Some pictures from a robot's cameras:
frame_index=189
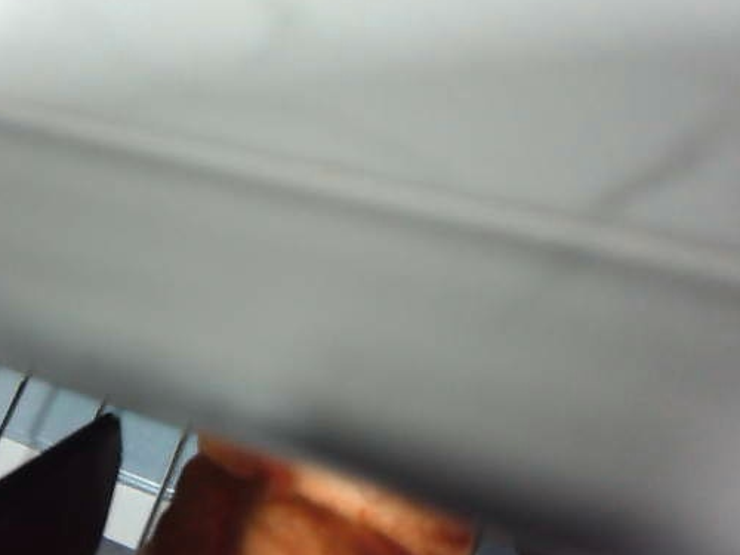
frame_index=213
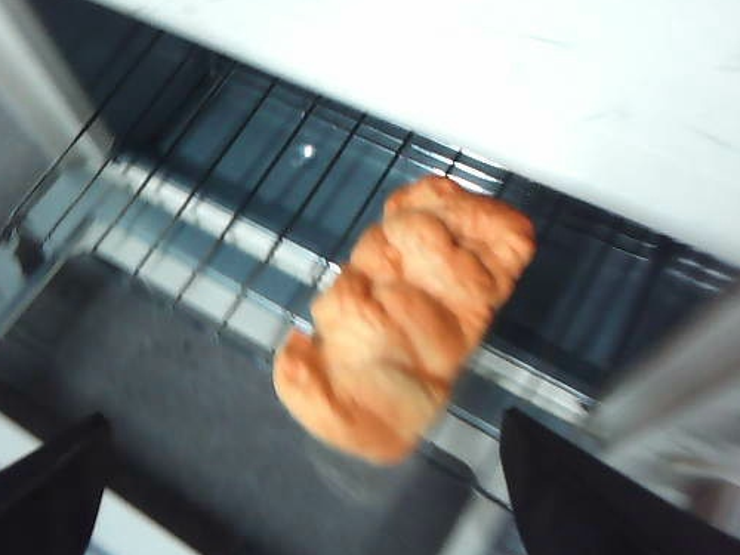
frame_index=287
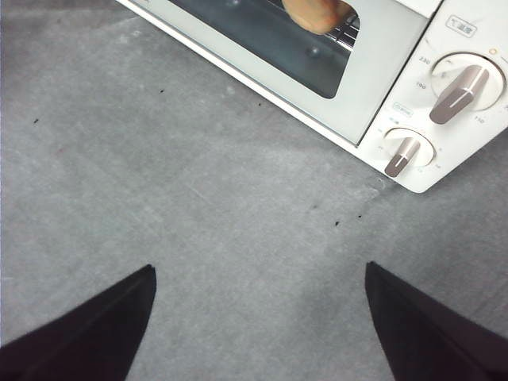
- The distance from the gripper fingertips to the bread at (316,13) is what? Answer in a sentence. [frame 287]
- The bread at (316,13) sits 8.1 in from the gripper's fingertips.
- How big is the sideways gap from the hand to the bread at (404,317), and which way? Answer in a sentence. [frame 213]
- The lateral offset of the bread at (404,317) from the gripper fingertips is 1.2 in to the right.
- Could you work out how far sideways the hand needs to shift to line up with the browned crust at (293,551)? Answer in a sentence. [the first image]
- The sideways correction needed to align the end effector with the browned crust at (293,551) is 0.1 in to the left.
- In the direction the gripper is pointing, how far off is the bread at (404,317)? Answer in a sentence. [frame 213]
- Ignoring sideways offset, the bread at (404,317) is ahead of the fingertips along the approach axis by 3.5 in.
